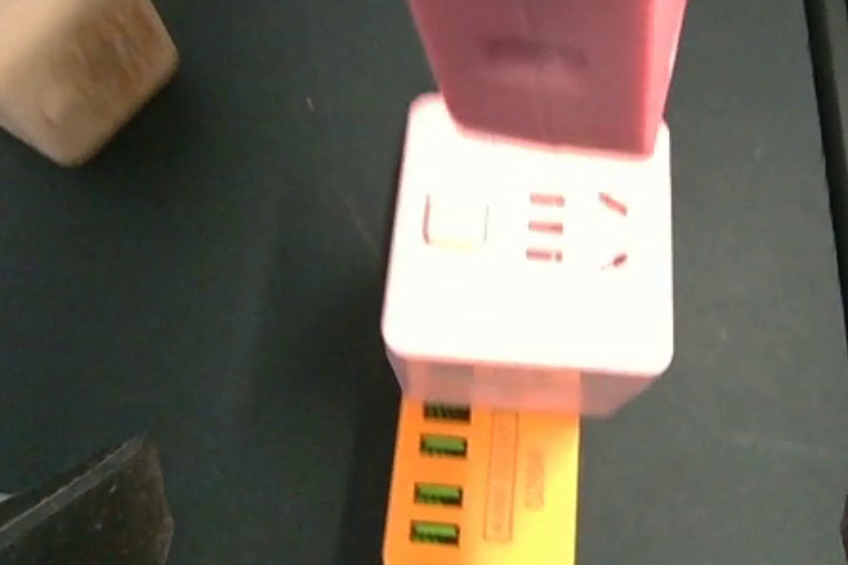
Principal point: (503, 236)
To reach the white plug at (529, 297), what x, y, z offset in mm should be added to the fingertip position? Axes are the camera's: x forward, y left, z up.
(58, -4, 20)
